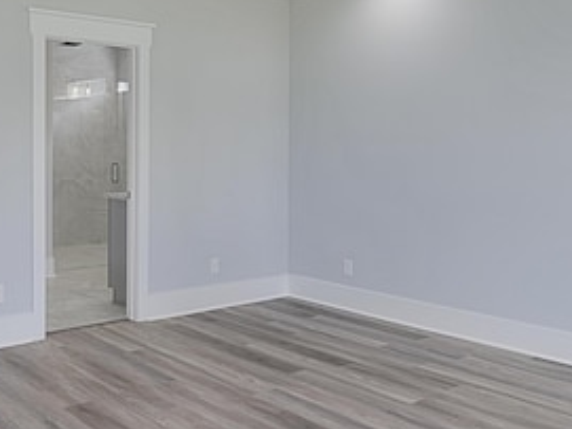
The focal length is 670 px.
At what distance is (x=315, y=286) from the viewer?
625 cm

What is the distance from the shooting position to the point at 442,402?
13.2 feet

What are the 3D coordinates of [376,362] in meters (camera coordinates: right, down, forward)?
(0.54, 0.94, 4.66)

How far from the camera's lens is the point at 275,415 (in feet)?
12.0

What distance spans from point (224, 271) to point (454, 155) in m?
2.06

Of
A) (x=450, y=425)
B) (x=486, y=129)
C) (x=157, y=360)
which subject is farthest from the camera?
(x=486, y=129)

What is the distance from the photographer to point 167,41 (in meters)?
5.26

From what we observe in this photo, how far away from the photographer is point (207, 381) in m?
4.06

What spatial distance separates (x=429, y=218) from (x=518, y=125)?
0.94m

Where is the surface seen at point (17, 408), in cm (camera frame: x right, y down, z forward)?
(-141, 103, 342)

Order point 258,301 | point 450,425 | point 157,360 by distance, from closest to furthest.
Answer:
1. point 450,425
2. point 157,360
3. point 258,301

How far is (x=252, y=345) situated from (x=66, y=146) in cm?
580

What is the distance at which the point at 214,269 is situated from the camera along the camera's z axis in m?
5.81

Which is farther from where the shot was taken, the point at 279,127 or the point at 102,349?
the point at 279,127

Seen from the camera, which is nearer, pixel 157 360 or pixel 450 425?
pixel 450 425

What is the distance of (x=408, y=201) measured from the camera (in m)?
5.60

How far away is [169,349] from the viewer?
4.62 metres

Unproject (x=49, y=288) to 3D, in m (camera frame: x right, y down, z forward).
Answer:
(-2.36, 0.75, 6.49)

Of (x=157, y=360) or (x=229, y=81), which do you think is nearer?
(x=157, y=360)

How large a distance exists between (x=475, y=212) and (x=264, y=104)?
1.98m

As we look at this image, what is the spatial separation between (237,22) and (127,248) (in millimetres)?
2179

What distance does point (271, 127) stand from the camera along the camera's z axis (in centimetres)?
618

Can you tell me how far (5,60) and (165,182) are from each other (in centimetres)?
165
